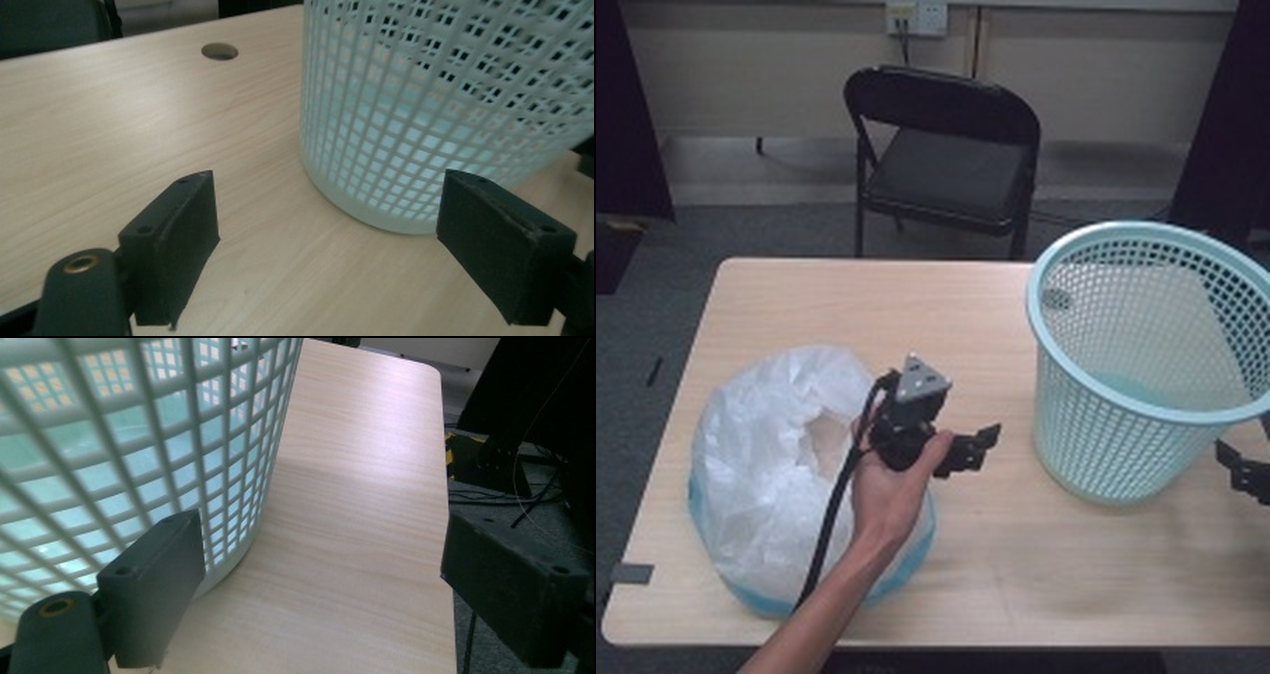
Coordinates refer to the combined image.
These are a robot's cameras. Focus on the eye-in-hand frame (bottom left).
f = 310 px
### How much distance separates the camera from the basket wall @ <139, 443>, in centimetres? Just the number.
7.6

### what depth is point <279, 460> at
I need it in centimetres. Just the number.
26.7

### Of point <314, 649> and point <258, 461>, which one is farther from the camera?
point <314, 649>

